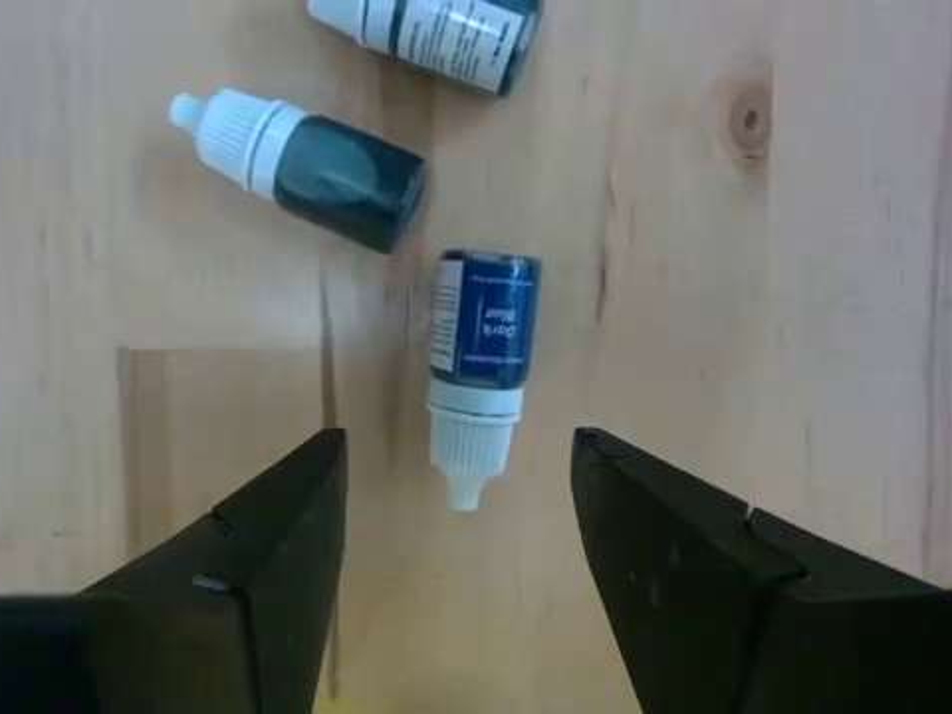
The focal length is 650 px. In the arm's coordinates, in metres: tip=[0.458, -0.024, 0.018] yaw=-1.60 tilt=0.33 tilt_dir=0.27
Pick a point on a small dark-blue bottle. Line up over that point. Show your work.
Small dark-blue bottle: at (480, 352)
Going straight down, the gripper lands at: (473, 454)
Offset right in the picture: about 0.000 m
Offset up in the picture: about 0.018 m
Picture right, in the arm's axes = (cos(yaw), sin(yaw)) = (cos(-1.60), sin(-1.60)) = (-0.029, -1.000)
Picture up, in the arm's axes = (-sin(yaw), cos(yaw)) = (1.000, -0.029)
Move = offset right * picture right + offset up * picture up = 0.000 * (-0.029, -1.000) + 0.018 * (1.000, -0.029) = (0.018, -0.001) m
Target = tip + move = (0.458, -0.024) + (0.018, -0.001) = (0.476, -0.025) m
Length of the move = sqrt(0.018^2 + (-0.001)^2) = 0.018 m
Lined up before the move (within 0.02 m)? 0.018 < 0.02, so yes
